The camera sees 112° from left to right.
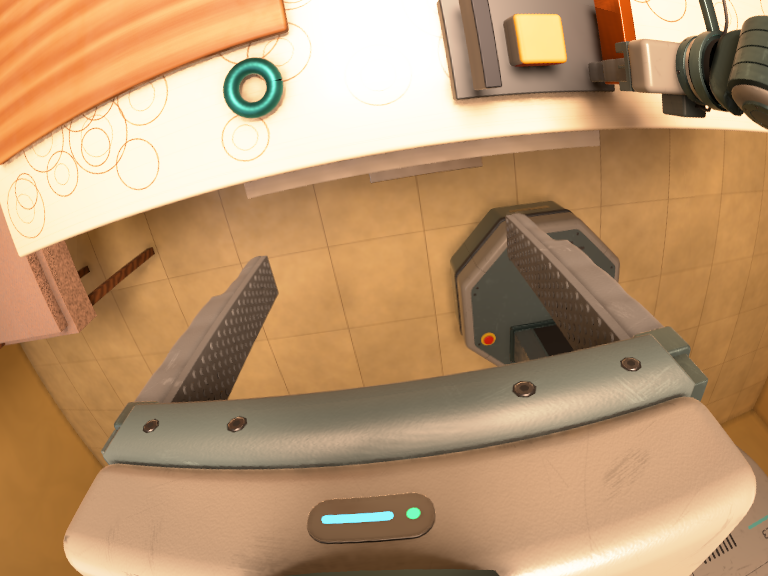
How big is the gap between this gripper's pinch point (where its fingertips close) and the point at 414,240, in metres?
1.158

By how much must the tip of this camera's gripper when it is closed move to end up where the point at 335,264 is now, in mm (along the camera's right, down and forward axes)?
(-175, -66, 1184)

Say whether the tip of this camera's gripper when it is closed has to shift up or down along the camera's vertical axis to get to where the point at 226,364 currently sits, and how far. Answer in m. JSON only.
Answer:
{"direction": "down", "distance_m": 0.047}

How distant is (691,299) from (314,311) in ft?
5.676

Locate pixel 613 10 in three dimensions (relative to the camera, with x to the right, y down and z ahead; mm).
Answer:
(252, -305, 302)

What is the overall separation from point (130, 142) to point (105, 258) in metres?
1.226

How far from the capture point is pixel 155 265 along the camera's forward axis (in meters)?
1.385

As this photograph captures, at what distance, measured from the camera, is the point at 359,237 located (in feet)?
4.416

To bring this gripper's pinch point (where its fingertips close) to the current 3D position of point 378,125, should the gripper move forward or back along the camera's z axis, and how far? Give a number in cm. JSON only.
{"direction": "forward", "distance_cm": 25.1}

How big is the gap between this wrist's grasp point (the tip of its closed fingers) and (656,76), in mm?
274

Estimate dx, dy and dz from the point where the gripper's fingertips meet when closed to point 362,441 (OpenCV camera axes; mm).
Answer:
(-6, 45, -141)

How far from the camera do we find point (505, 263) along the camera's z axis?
43.69 inches

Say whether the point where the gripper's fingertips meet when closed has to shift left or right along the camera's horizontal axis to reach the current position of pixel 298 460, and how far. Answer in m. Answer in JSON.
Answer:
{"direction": "left", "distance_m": 0.017}

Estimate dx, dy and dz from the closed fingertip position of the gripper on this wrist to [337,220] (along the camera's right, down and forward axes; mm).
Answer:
(-161, -212, 1110)

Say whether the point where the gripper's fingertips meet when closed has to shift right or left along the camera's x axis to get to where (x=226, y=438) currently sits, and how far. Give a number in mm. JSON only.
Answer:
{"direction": "left", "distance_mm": 34}

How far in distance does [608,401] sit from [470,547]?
1.47 inches

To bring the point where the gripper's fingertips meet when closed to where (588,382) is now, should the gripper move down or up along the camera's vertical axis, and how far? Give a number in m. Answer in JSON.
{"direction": "down", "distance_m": 0.036}

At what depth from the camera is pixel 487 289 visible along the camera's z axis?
3.765 ft

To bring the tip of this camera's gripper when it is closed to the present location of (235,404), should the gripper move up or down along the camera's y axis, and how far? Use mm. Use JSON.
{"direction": "down", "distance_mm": 44}

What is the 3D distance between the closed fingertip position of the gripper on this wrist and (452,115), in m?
0.325
